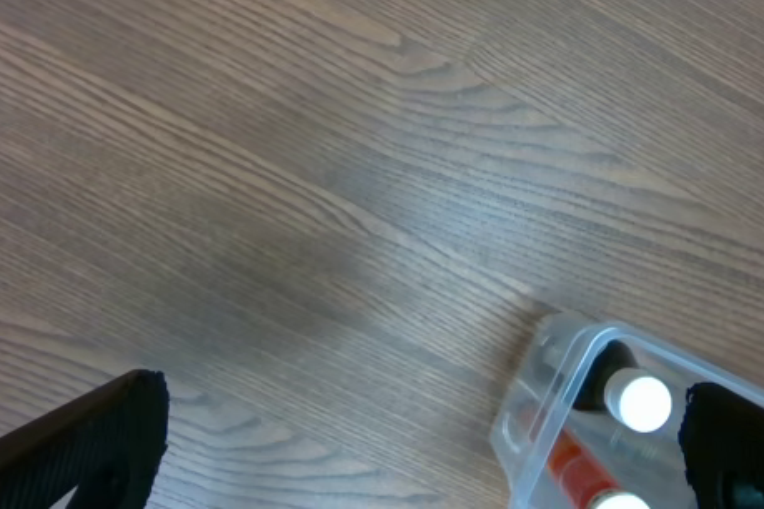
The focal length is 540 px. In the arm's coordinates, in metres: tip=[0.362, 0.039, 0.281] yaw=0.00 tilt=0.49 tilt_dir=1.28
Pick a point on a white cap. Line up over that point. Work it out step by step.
White cap: at (638, 395)
Going straight down, the gripper lands at: (357, 263)
Gap right in the image: about 0.144 m
Gap up in the image: about -0.060 m
Image right, in the arm's axes = (cos(yaw), sin(yaw)) = (cos(0.00), sin(0.00)) = (1.000, 0.000)
Image up, in the arm's axes = (-sin(yaw), cos(yaw)) = (0.000, 1.000)
Move = gap right * image right + gap up * image up = 0.144 * (1.000, 0.000) + (-0.060) * (0.000, 1.000) = (0.144, -0.060) m
Target = tip + move = (0.362, 0.039) + (0.144, -0.060) = (0.506, -0.021) m
Distance to move = sqrt(0.144^2 + (-0.060)^2) = 0.156 m
Already lined up (within 0.02 m)? 0.156 >= 0.02, so no
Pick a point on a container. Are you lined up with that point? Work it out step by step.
Container: at (630, 459)
Going straight down, the gripper lands at: (357, 263)
Gap right in the image: about 0.207 m
Gap up in the image: about -0.149 m
Image right, in the arm's axes = (cos(yaw), sin(yaw)) = (cos(0.00), sin(0.00)) = (1.000, 0.000)
Image up, in the arm's axes = (-sin(yaw), cos(yaw)) = (0.000, 1.000)
Move = gap right * image right + gap up * image up = 0.207 * (1.000, 0.000) + (-0.149) * (0.000, 1.000) = (0.207, -0.149) m
Target = tip + move = (0.362, 0.039) + (0.207, -0.149) = (0.569, -0.110) m
Distance to move = sqrt(0.207^2 + (-0.149)^2) = 0.255 m
Lined up (within 0.02 m)? 0.255 >= 0.02, so no
